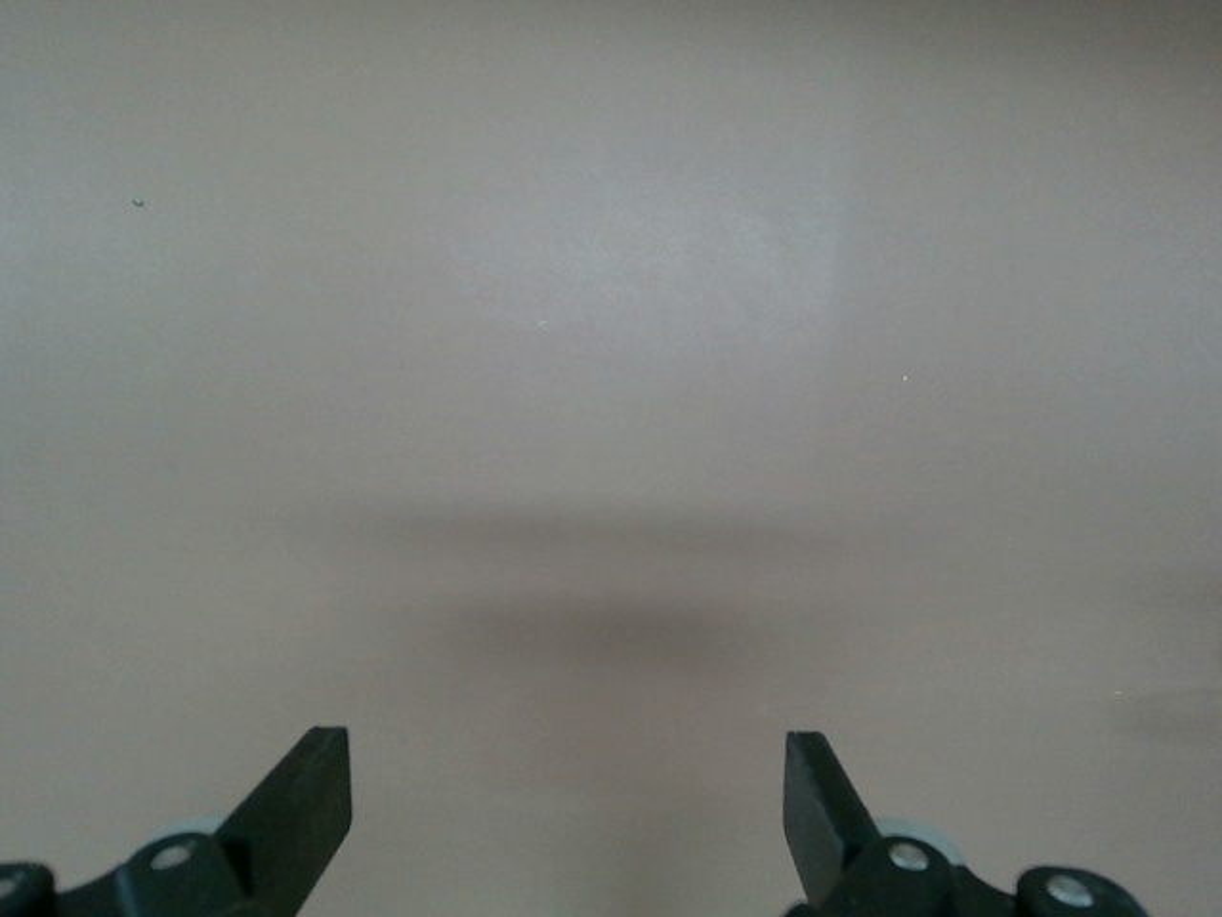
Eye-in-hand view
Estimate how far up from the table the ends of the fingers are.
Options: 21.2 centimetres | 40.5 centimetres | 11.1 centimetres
40.5 centimetres
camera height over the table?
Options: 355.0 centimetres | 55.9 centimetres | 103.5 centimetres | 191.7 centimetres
55.9 centimetres
